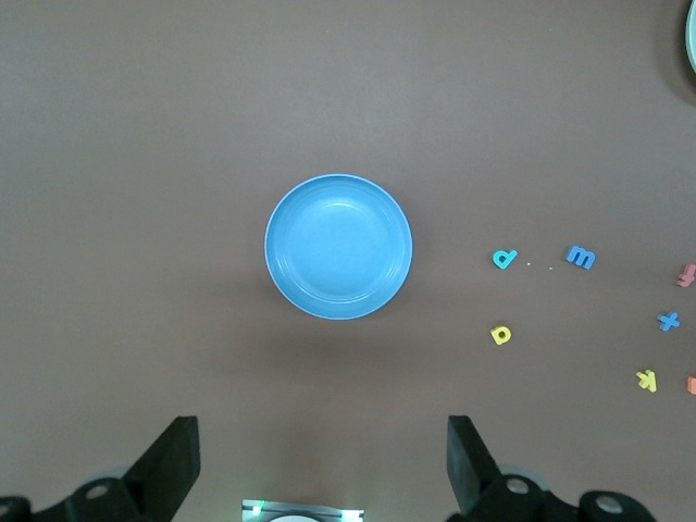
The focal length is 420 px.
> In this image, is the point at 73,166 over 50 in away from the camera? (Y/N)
N.
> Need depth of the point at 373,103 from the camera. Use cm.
About 55.1 cm from the camera.
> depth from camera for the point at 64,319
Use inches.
Estimated at 23.9 in.
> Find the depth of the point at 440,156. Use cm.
56.4 cm from the camera.
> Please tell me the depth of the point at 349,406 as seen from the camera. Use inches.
Approximately 25.0 in.
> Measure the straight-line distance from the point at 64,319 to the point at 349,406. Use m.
My estimate is 0.436 m.
